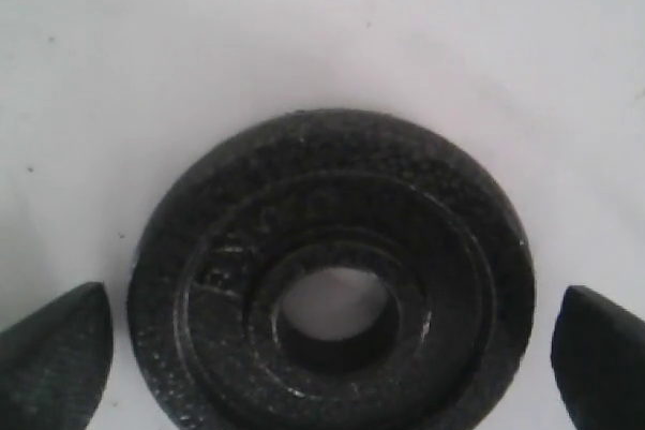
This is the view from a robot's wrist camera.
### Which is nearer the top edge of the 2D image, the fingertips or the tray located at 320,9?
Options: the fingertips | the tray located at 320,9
the tray located at 320,9

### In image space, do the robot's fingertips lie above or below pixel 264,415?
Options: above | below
above

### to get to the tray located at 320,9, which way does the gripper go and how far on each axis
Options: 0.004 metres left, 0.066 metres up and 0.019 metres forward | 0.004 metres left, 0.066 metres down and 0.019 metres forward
0.004 metres left, 0.066 metres up and 0.019 metres forward

